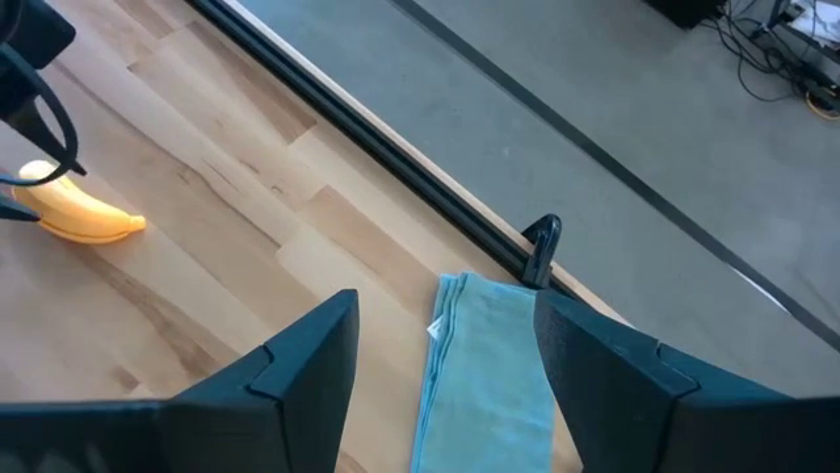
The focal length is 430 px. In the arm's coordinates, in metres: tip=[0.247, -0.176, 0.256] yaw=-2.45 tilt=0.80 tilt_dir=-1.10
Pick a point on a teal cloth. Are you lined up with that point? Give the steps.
Teal cloth: at (486, 418)
Where the gripper would land if lowered vertically: (361, 386)
Offset right in the image: about 0.106 m
Offset up in the image: about -0.024 m
Image right, in the arm's axes = (cos(yaw), sin(yaw)) = (cos(-2.45), sin(-2.45)) = (-0.770, -0.638)
Image up, in the arm's axes = (-sin(yaw), cos(yaw)) = (0.638, -0.770)
Move = offset right * image right + offset up * image up = 0.106 * (-0.770, -0.638) + (-0.024) * (0.638, -0.770) = (-0.097, -0.049) m
New position = tip + move = (0.247, -0.176) + (-0.097, -0.049) = (0.150, -0.225) m
Length of the move = sqrt((-0.097)^2 + (-0.049)^2) = 0.109 m
Lined up (within 0.02 m)? 0.109 >= 0.02, so no
